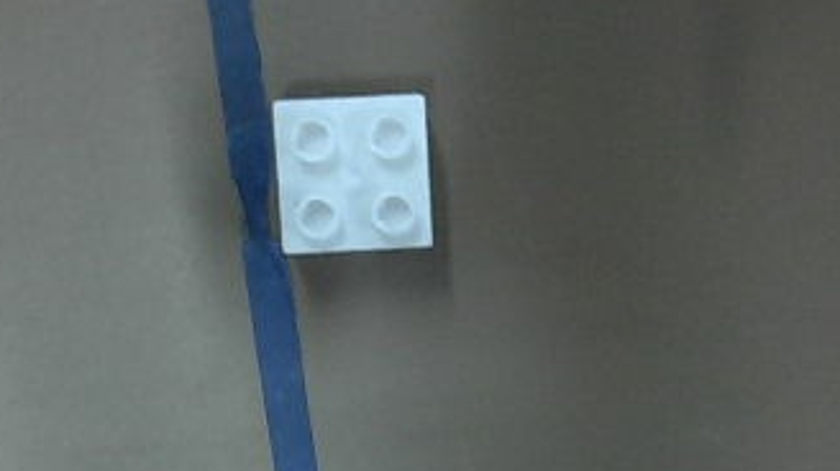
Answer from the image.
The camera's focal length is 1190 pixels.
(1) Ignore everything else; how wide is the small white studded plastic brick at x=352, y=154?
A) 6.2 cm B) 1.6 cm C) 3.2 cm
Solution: C) 3.2 cm
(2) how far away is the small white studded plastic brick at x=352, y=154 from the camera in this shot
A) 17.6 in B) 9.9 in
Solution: B) 9.9 in
